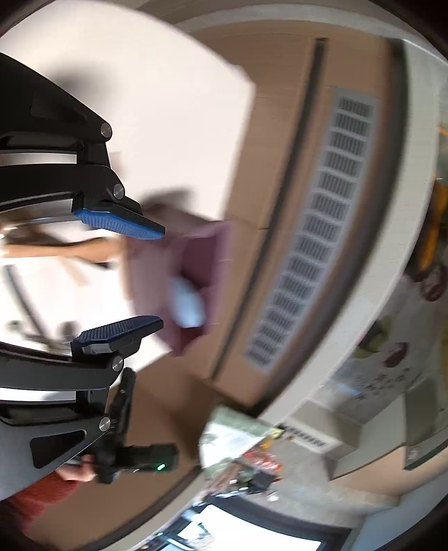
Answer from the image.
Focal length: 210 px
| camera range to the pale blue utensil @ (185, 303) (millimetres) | 239 |
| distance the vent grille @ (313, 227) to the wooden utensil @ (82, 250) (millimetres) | 326 |
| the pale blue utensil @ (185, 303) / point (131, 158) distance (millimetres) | 178 |
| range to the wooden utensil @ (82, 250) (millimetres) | 196 |
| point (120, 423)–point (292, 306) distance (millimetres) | 338 |
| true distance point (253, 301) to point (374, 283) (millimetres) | 232 |
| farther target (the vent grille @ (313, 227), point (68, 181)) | vent grille @ (313, 227) |
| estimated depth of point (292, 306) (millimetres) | 368 |
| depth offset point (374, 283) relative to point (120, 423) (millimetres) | 48 |
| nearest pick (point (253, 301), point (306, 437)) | point (253, 301) |
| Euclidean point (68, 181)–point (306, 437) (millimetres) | 1376 |
